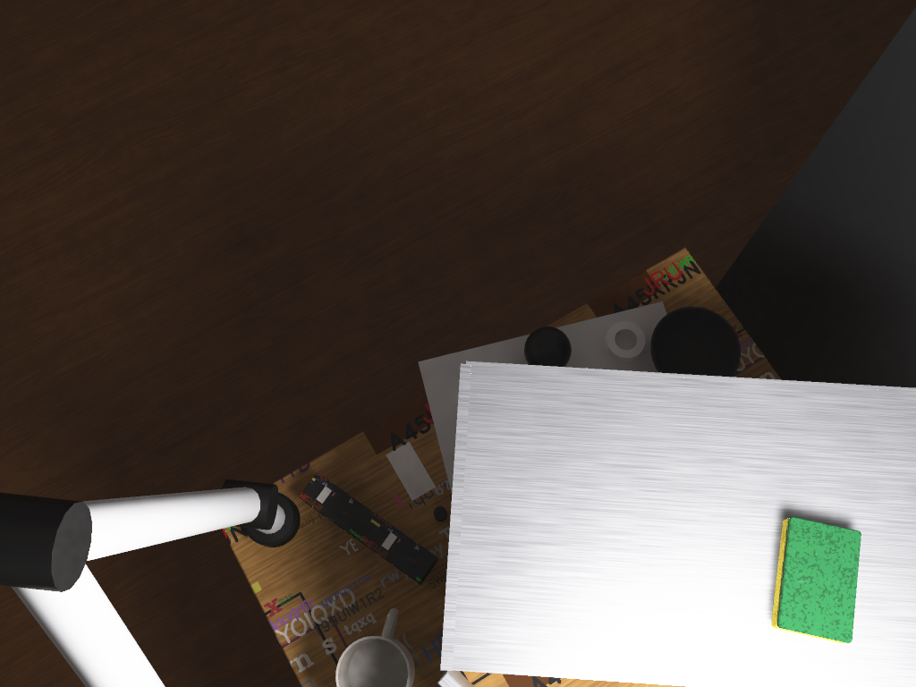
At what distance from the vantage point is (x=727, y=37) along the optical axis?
2.445 metres

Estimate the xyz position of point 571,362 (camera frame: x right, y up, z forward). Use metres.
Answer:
(0.164, -0.028, 1.346)

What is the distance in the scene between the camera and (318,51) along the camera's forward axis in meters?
2.438

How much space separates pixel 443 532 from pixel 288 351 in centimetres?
101.5

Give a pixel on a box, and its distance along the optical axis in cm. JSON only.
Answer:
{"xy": [368, 528], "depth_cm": 123.4}

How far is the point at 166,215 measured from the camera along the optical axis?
229.6 cm

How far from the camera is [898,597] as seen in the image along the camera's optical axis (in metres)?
0.922

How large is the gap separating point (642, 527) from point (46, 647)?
1.563 m

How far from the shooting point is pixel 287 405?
84.53 inches

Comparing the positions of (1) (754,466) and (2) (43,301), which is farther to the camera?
(2) (43,301)

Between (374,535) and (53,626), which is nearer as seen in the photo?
(53,626)

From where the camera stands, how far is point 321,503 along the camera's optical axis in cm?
124.5

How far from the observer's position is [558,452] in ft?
3.178

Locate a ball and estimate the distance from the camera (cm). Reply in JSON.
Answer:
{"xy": [547, 347], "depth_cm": 128.4}

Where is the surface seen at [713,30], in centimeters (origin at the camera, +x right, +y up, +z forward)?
(67.2, 82.3, 245.1)

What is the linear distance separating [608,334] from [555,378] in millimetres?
368

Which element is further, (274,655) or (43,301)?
(43,301)

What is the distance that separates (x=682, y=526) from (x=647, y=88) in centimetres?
170.1

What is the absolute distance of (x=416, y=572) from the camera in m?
1.217
